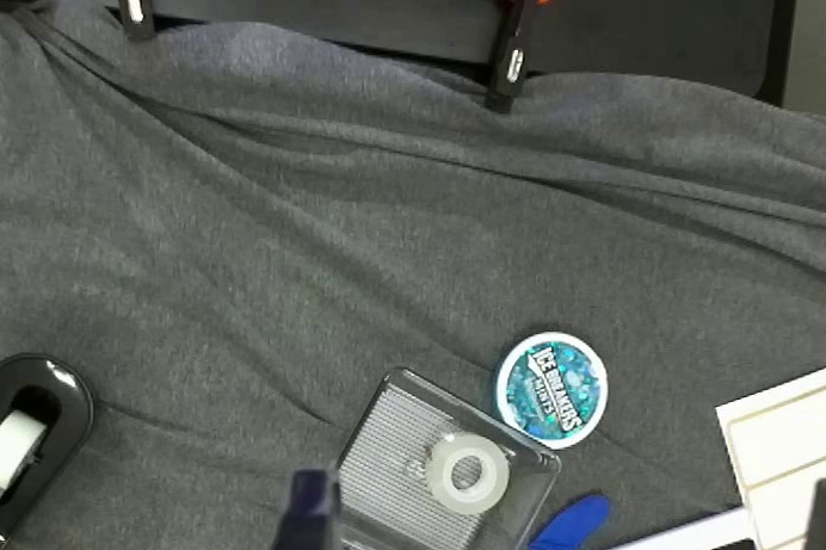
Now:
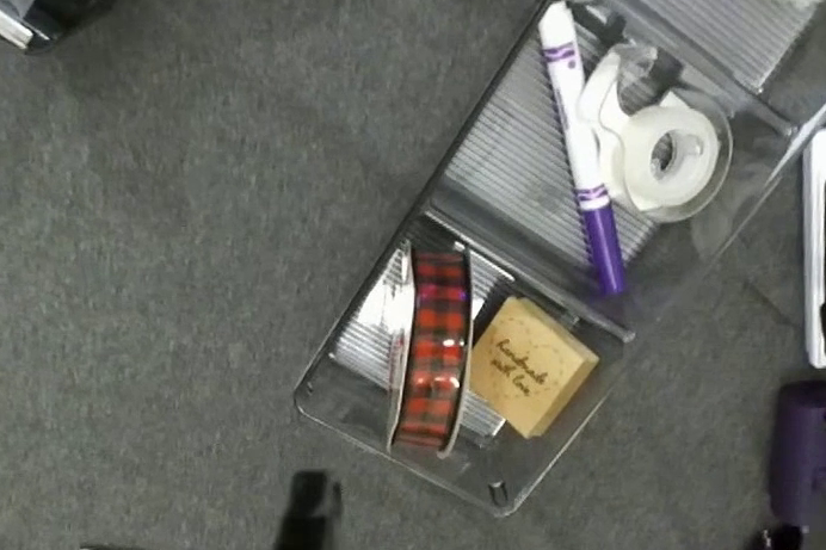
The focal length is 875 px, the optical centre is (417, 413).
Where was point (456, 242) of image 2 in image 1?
out of view
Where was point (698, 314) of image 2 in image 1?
out of view
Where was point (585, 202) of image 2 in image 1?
out of view
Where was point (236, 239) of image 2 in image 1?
out of view
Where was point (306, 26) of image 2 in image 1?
out of view
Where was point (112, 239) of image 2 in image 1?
out of view
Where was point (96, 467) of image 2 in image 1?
out of view
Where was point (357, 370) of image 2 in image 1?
out of view
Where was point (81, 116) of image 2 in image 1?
out of view
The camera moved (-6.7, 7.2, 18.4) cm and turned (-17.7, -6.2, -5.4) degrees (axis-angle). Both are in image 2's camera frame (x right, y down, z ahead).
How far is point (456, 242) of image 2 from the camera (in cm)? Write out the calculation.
Same point in image 1: out of view, so can't triangulate
Depth ≈ 39.6 cm
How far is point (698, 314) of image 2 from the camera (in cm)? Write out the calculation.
Same point in image 1: out of view, so can't triangulate
Depth ≈ 45.6 cm
